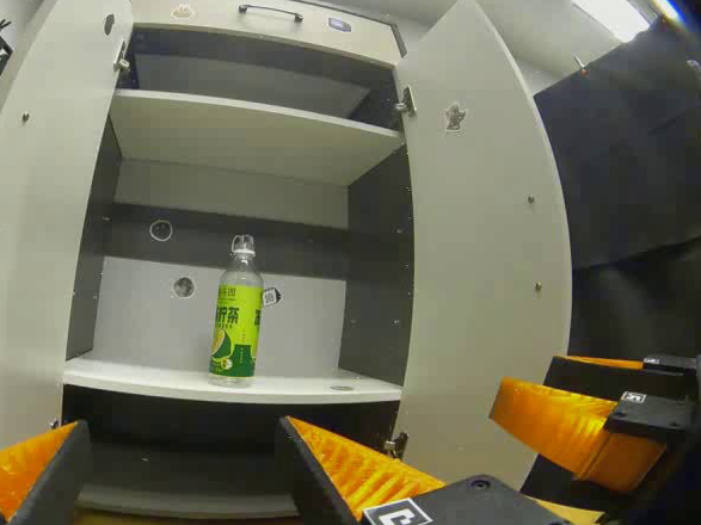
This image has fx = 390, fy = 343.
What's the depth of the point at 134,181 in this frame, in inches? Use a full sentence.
From where the picture was taken, the point at 134,181 is about 24.0 in away.
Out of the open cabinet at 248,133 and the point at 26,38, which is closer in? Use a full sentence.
Looking at the open cabinet at 248,133 and the point at 26,38, what sits nearer the lens is the point at 26,38.
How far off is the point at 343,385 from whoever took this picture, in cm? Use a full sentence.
Relative to the camera, the point at 343,385 sits at a depth of 52.7 cm.
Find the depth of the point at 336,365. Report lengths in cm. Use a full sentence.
Relative to the camera, the point at 336,365 sits at a depth of 77.1 cm.
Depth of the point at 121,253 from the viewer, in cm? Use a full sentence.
The point at 121,253 appears at a camera distance of 59.3 cm.
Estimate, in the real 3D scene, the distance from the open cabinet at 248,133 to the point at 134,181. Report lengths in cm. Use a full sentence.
The straight-line distance between the open cabinet at 248,133 and the point at 134,181 is 25.0 cm.
